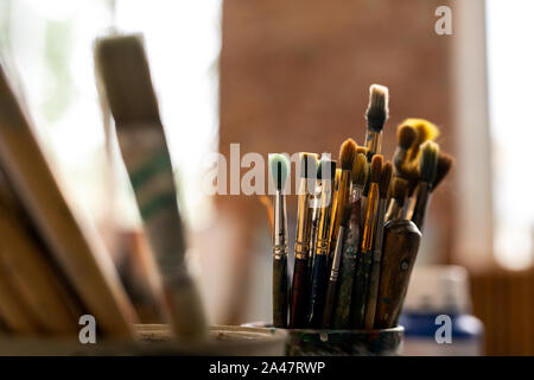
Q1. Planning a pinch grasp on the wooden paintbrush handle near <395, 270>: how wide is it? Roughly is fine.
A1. 22 mm.

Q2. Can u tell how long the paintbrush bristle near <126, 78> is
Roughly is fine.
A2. 49 mm.

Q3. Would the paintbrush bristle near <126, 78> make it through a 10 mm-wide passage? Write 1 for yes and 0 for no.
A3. 0

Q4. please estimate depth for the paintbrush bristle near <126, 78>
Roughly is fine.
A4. 583 mm.

